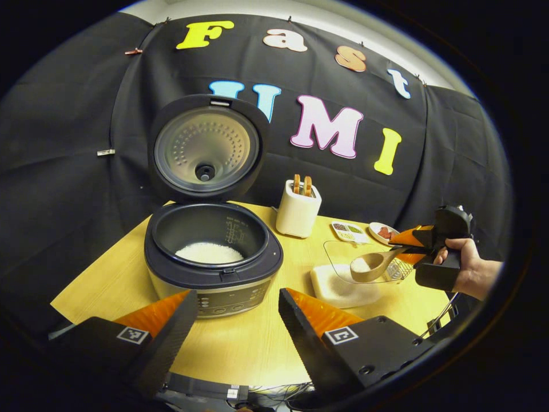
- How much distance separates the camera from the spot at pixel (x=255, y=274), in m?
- About 0.237 m
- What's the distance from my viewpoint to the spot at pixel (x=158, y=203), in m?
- About 0.796 m
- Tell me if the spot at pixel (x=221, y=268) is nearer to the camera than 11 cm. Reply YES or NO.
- NO
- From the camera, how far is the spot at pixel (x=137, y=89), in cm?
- About 53.7 cm
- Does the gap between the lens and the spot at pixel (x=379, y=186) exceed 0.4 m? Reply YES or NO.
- YES
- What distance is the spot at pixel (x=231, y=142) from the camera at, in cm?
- About 32.9 cm
